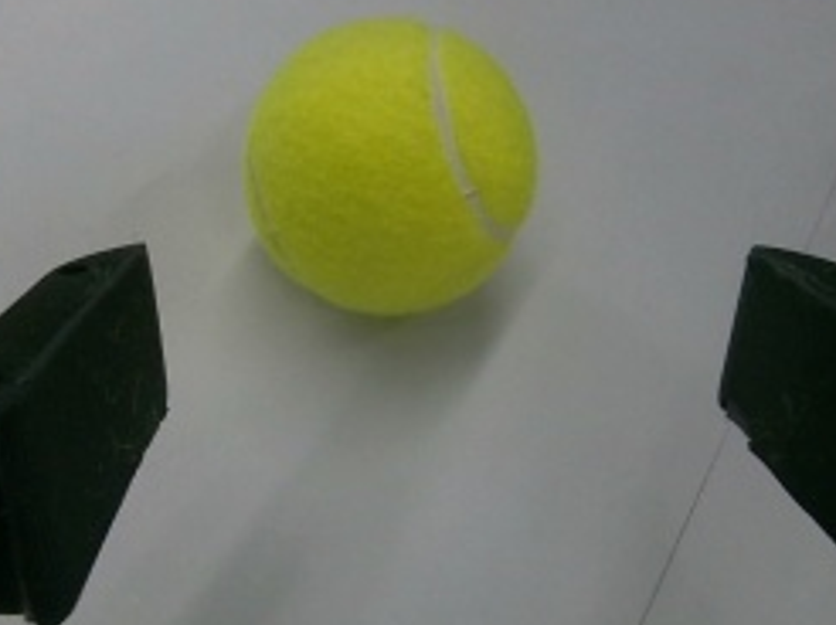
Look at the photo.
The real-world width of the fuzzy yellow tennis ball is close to 0.061 m.
